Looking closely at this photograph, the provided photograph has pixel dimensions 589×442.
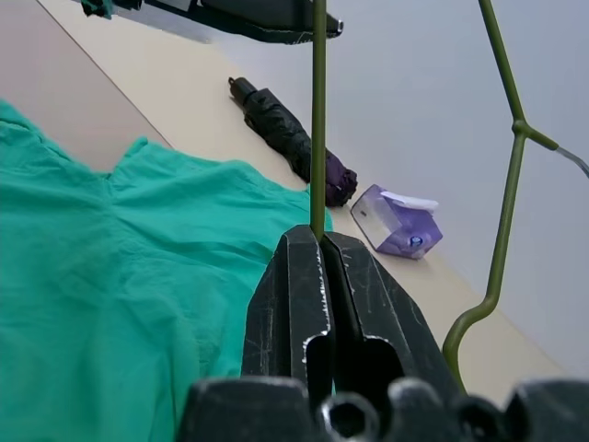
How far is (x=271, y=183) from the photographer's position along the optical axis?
469 millimetres

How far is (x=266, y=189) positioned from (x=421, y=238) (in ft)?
0.847

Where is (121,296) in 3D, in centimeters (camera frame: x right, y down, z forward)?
(-10.7, 5.0, 23.0)

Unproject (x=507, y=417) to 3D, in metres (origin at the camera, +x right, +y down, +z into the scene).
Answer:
(0.029, 0.027, 0.048)

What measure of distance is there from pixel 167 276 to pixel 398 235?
35.9 cm

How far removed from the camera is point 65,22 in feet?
1.696

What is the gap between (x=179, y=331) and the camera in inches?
8.90

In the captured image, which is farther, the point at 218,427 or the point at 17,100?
the point at 17,100

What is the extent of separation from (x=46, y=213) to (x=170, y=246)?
0.089 metres

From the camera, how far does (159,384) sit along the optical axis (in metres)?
0.200

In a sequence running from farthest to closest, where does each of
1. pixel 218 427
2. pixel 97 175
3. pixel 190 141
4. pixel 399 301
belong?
pixel 190 141
pixel 97 175
pixel 399 301
pixel 218 427

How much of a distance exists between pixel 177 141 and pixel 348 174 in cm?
25.0

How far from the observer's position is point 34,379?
6.80 inches

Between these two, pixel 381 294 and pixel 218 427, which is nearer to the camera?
pixel 218 427

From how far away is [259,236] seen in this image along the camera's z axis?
0.362m

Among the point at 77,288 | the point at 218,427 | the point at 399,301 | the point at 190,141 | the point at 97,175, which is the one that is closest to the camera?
the point at 218,427

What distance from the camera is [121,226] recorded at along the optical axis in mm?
278

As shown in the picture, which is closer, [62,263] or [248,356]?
[248,356]

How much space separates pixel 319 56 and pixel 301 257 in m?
0.075

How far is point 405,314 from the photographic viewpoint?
0.065 meters

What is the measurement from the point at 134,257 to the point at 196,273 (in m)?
0.046

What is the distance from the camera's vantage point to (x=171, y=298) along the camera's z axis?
0.805ft

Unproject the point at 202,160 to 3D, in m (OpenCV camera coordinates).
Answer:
(-0.105, -0.068, 0.433)
